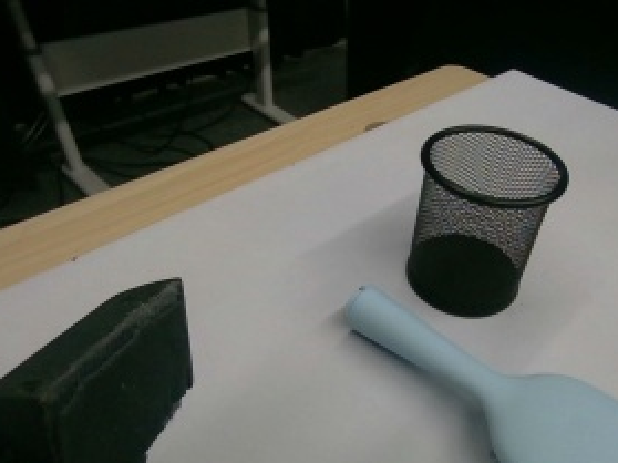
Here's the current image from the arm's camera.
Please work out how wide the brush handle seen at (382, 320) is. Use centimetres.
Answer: about 2.3 centimetres
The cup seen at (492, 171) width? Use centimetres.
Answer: about 7.5 centimetres
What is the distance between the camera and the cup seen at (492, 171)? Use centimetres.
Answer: about 33.9 centimetres
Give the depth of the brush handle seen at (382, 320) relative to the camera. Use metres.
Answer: about 0.288 metres
